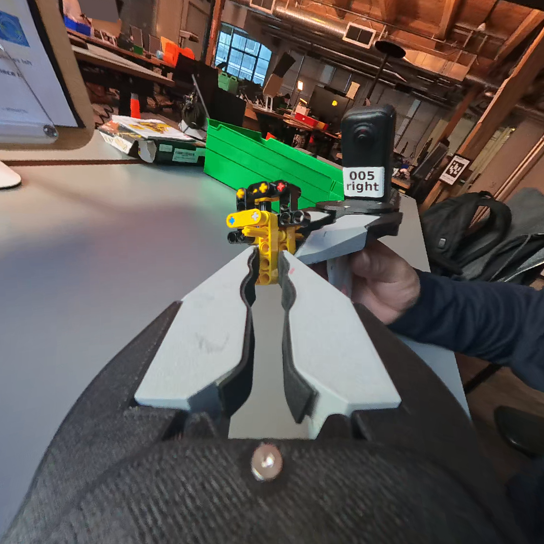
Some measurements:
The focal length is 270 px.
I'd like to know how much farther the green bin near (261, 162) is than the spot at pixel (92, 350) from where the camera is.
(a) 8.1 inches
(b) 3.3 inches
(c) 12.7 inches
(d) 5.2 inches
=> (c)
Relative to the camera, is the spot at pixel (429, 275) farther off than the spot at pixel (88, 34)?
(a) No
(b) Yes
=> (a)
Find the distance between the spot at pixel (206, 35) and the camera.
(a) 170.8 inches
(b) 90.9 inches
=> (a)
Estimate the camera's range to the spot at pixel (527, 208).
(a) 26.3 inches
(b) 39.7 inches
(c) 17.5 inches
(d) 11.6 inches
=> (b)
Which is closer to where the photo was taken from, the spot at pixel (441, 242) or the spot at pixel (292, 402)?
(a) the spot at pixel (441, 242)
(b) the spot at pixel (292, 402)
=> (b)
